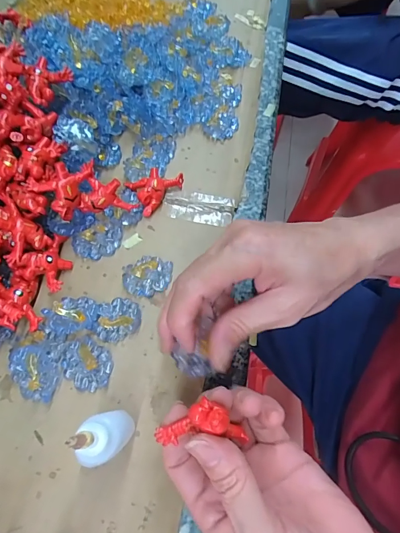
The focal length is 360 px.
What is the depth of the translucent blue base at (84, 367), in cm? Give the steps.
Edge pixels: (88, 335), (88, 392)
True size ≈ 3.9 cm
Apparent size = 392 - 335 = 57 px
Distance from the camera = focal length × true size / apparent size = 360 × 3.9 / 57 = 24.6 cm
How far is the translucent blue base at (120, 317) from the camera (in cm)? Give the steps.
Edge pixels: (96, 320), (141, 320)
True size ≈ 3.2 cm
Apparent size = 141 - 96 = 45 px
Distance from the camera = focal length × true size / apparent size = 360 × 3.2 / 45 = 25.6 cm
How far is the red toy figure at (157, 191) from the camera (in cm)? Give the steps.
Edge pixels: (138, 200), (182, 173)
True size ≈ 4.4 cm
Apparent size = √((182 - 138)² + (200 - 173)²) = 52 px
Distance from the camera = focal length × true size / apparent size = 360 × 4.4 / 52 = 30.5 cm
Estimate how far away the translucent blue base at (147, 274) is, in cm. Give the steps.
Edge pixels: (122, 277), (172, 277)
True size ≈ 3.8 cm
Apparent size = 172 - 122 = 50 px
Distance from the camera = focal length × true size / apparent size = 360 × 3.8 / 50 = 27.4 cm
